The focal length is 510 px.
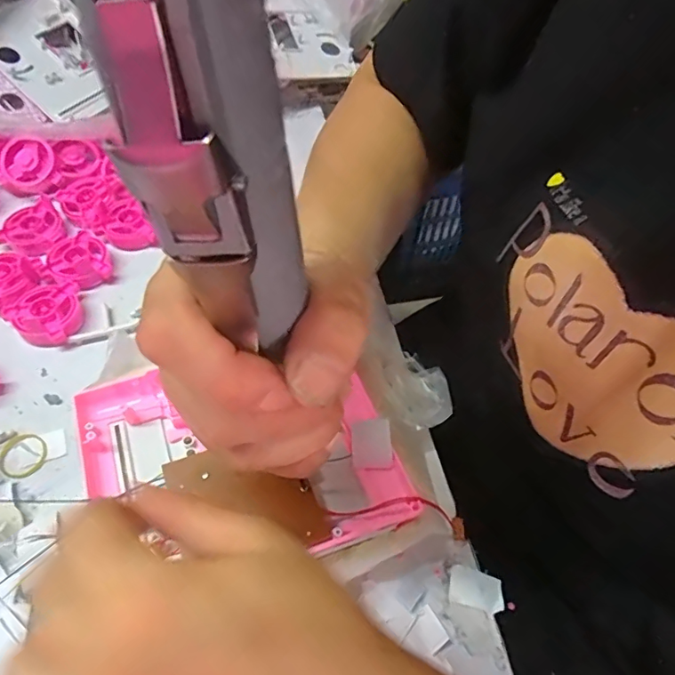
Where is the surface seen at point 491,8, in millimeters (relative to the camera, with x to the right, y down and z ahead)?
(68, -147, 250)

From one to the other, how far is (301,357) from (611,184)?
0.469 feet

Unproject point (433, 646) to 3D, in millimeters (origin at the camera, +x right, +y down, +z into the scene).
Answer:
(48, 158, 252)

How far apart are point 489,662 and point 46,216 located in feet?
1.50

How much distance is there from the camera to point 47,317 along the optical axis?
359mm

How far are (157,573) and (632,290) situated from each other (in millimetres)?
185

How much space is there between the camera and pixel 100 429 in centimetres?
28.1

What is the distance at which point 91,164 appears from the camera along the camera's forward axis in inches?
18.51

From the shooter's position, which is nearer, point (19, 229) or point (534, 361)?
point (534, 361)

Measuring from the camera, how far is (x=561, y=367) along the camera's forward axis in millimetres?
224

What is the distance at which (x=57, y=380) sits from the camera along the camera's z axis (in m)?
0.34

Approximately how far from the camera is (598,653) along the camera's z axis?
30.8 cm

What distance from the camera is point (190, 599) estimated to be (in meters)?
0.13

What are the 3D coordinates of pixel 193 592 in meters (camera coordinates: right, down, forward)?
(-0.039, 0.069, 0.130)

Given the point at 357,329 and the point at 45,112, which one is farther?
the point at 45,112

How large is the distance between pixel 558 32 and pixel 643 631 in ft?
1.05

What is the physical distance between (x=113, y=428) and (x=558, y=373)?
23.6cm

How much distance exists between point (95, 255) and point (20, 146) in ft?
0.46

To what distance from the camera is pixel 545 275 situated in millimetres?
222

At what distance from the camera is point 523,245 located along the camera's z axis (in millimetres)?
235

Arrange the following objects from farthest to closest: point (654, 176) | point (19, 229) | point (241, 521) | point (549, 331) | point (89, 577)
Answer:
point (19, 229), point (549, 331), point (654, 176), point (241, 521), point (89, 577)

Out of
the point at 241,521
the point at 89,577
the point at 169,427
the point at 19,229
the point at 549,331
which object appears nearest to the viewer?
the point at 89,577

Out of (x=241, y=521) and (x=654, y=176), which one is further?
(x=654, y=176)
